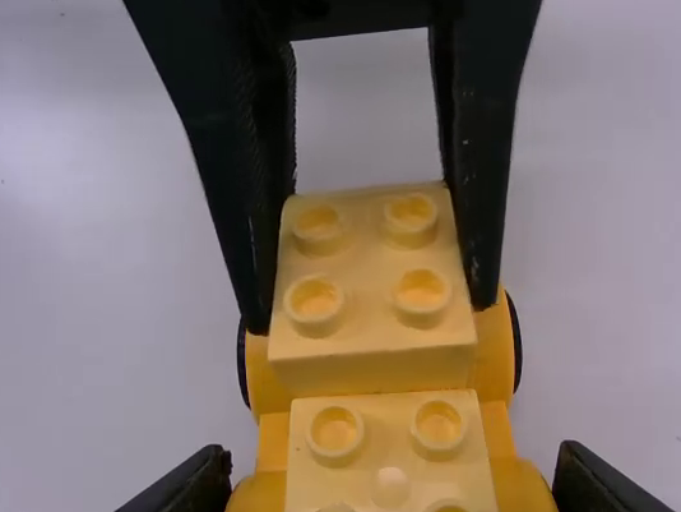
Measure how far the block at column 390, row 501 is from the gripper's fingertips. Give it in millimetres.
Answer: 22
